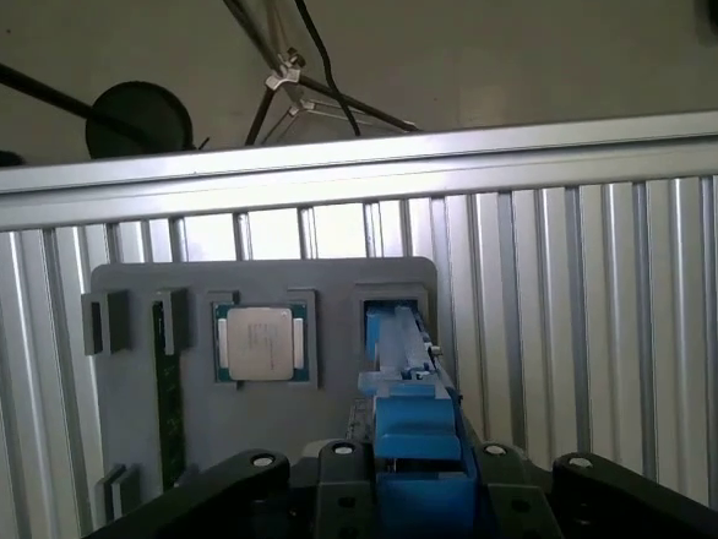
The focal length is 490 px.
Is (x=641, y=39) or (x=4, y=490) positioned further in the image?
(x=641, y=39)

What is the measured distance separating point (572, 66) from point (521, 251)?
944mm

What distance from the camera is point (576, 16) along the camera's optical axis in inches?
40.85

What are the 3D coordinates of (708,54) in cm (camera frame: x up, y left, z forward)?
(46.9, -76.2, 103.6)

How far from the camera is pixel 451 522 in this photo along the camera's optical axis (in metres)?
0.102

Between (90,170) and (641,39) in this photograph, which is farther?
(641,39)

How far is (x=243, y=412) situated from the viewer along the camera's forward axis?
0.287 metres

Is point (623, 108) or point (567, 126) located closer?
point (567, 126)

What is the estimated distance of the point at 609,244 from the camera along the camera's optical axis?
11.36 inches

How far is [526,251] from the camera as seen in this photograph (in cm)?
28.8

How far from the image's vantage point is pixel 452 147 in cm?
28.4

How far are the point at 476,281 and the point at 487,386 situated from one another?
0.064 m

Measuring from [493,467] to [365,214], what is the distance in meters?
0.201

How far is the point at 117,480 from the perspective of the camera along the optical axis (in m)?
0.274

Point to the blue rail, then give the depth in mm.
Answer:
(417, 435), 113 mm

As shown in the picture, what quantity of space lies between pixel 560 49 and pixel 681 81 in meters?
0.275

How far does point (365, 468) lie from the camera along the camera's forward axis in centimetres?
10.3

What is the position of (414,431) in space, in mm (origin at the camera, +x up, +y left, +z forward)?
(-39, -13, 115)
